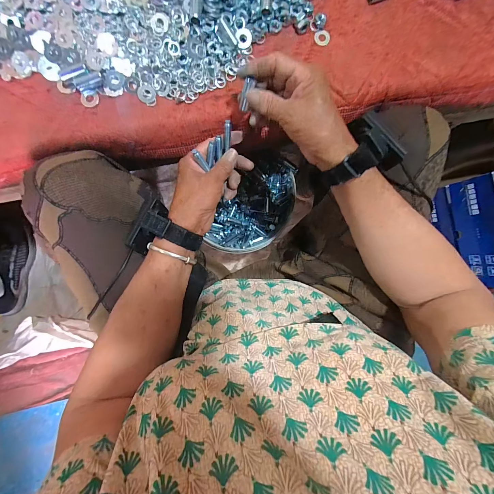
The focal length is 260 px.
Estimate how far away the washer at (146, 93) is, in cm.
32.9
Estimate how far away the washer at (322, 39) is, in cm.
35.5
